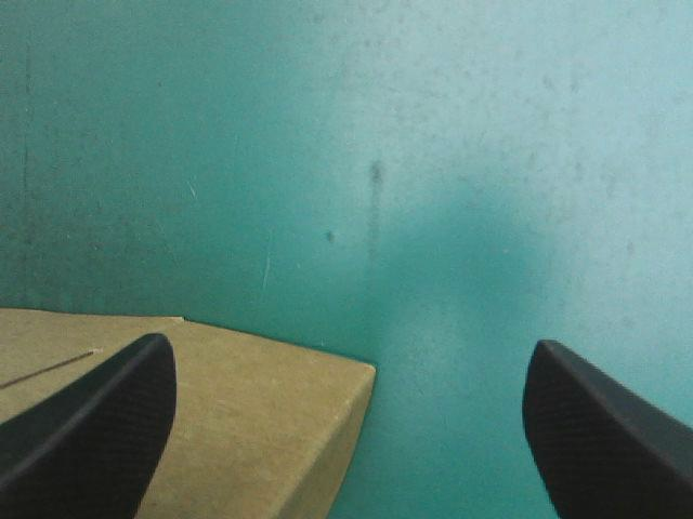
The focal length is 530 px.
Aligning the fingers with the teal-green cover at pixel [432, 162], as seen in the wrist camera, takes a vertical move of 1.8 cm up.
Measured against the claw, the teal-green cover at pixel [432, 162] lies right.
Counting only the direction the gripper points, the teal-green cover at pixel [432, 162] is ahead of the jaw tips by 13.5 cm.
